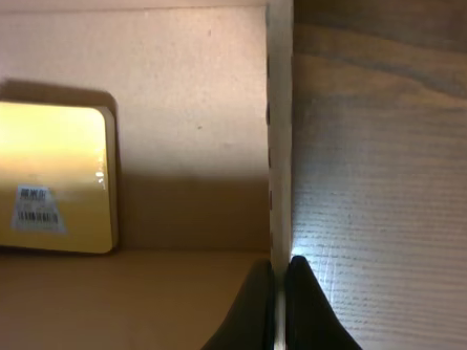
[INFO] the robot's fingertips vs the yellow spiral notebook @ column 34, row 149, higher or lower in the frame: lower
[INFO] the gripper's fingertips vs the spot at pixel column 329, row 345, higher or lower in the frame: higher
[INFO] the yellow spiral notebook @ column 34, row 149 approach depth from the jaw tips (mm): 82
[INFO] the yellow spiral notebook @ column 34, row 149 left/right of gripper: left
